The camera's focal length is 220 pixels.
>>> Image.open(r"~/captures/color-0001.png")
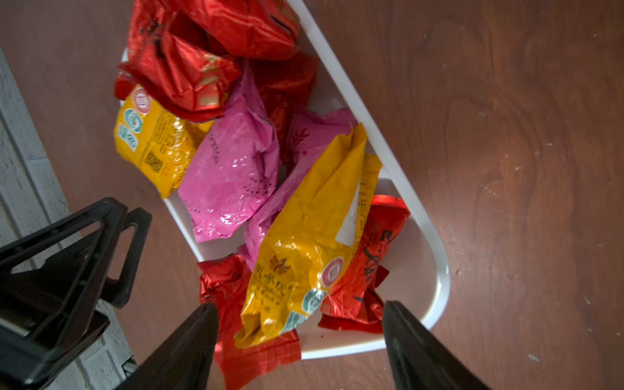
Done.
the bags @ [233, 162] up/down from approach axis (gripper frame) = 48 millimetres up.
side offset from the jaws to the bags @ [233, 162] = 39 millimetres left.
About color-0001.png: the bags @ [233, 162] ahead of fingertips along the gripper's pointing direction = 51 millimetres.
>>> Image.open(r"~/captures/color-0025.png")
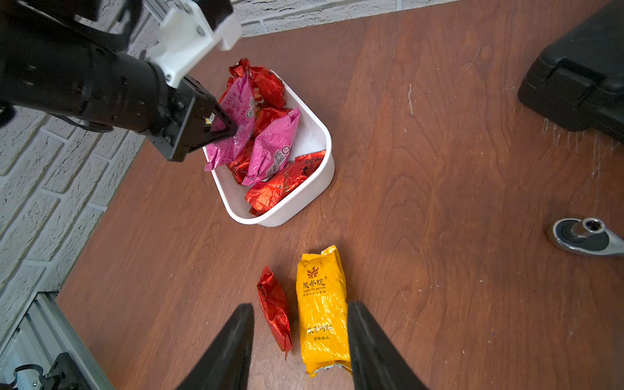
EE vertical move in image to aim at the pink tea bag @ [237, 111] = Up.
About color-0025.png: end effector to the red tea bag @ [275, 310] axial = 92 millimetres.
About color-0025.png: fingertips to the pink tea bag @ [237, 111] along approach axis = 257 millimetres.
